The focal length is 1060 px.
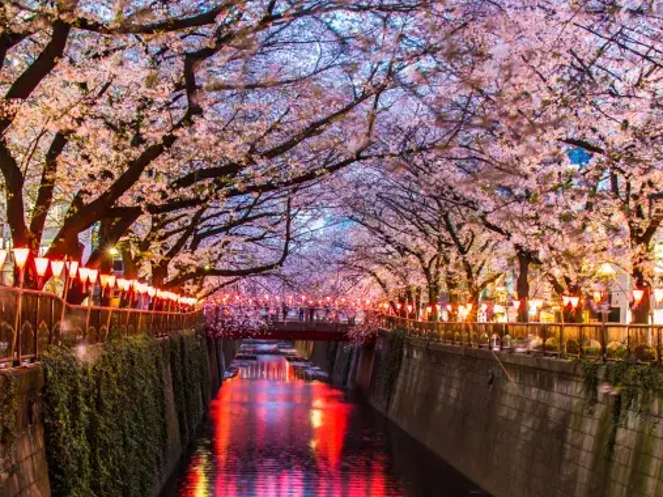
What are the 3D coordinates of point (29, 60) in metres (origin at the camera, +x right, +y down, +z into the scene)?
(-6.17, -3.83, 21.49)

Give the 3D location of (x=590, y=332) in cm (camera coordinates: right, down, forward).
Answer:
(514, 168, 2122)

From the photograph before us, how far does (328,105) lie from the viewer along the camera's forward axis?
2113 cm

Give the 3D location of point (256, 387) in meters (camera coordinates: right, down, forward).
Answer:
(-4.87, 9.08, 68.78)

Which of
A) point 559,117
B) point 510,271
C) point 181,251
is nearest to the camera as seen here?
point 559,117

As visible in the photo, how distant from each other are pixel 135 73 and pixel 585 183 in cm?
768

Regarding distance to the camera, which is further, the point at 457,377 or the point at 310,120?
the point at 457,377

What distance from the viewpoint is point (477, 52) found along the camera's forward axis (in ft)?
55.4

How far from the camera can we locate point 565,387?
21.9 meters

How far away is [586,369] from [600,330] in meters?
0.87

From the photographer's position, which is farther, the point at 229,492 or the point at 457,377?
the point at 457,377

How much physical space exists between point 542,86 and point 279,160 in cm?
1025

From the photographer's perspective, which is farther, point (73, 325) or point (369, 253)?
point (369, 253)

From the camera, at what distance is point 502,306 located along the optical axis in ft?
171

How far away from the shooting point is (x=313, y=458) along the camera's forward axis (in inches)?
1343

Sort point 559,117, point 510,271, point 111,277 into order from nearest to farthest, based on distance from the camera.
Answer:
point 559,117 < point 111,277 < point 510,271

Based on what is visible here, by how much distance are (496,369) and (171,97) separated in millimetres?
12136

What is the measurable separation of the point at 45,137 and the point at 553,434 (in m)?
14.2

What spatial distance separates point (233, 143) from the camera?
2291cm

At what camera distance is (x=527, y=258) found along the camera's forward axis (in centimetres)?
3154

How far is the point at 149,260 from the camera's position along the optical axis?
40.9m

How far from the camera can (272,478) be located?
29.5 meters

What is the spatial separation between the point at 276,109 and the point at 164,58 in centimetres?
508
